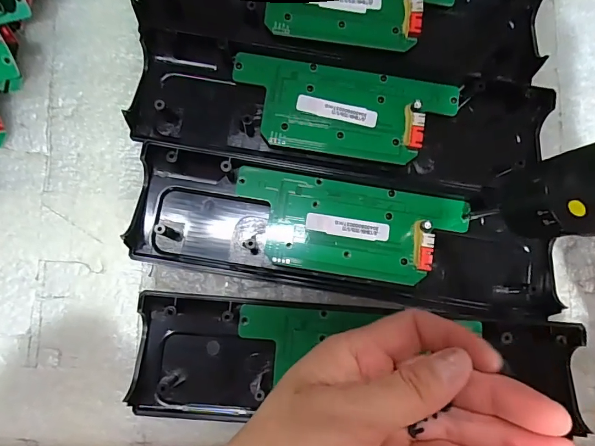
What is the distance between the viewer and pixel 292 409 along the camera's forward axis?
14.8 cm

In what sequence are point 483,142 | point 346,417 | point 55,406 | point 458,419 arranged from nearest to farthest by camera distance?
point 346,417 → point 458,419 → point 55,406 → point 483,142

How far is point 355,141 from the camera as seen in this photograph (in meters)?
0.24

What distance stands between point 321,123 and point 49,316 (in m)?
0.20

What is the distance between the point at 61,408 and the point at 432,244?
9.03 inches

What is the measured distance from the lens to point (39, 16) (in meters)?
0.26

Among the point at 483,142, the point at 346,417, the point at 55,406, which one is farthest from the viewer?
the point at 483,142

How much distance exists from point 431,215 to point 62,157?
0.23m

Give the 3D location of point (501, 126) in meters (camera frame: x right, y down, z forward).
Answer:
(0.129, -0.061, 0.253)

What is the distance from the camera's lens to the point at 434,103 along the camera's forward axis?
0.25m

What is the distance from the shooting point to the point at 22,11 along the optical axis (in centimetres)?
22.9

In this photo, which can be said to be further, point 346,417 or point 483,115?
point 483,115

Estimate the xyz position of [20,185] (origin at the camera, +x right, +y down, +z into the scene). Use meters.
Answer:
(-0.167, -0.023, 0.241)

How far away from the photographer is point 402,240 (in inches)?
9.31

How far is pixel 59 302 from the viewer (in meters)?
0.23

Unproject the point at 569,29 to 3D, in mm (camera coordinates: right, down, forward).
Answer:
(179, -128, 265)

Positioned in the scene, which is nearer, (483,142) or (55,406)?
(55,406)

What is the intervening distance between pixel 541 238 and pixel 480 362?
121 millimetres

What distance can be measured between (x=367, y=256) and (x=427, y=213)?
0.04 meters

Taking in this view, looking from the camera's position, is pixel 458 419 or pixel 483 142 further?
pixel 483 142

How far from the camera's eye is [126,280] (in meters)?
0.24

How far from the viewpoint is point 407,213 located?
240 millimetres

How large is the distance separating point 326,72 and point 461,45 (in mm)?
91
